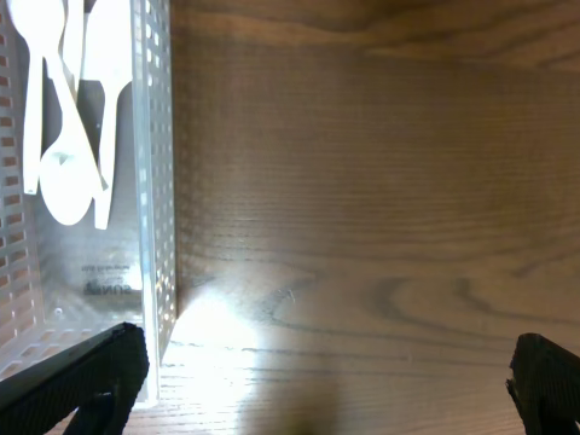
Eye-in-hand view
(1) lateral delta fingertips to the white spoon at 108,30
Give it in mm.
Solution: Left: 154 millimetres
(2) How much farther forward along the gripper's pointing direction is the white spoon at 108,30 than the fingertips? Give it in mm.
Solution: 228 millimetres
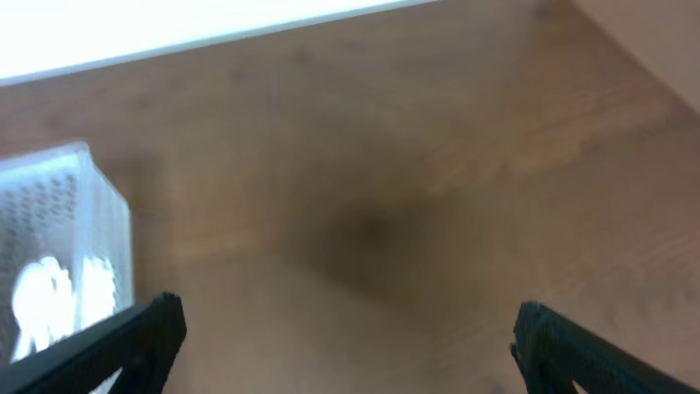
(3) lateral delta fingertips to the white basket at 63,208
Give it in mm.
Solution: Left: 291 millimetres
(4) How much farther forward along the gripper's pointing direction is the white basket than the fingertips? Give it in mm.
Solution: 248 millimetres
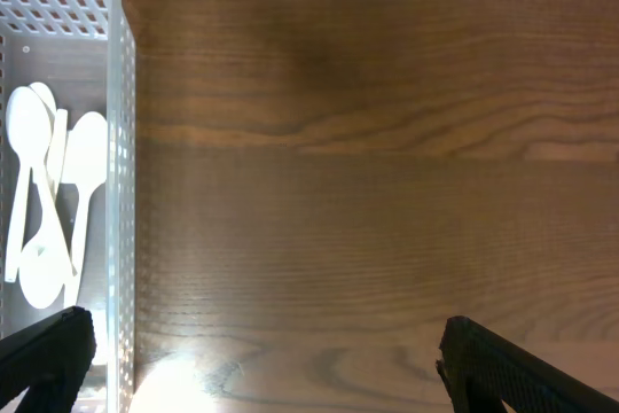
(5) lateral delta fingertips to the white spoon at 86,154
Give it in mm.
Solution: Left: 153 millimetres
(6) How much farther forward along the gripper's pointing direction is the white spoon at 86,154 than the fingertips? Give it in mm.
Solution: 230 millimetres
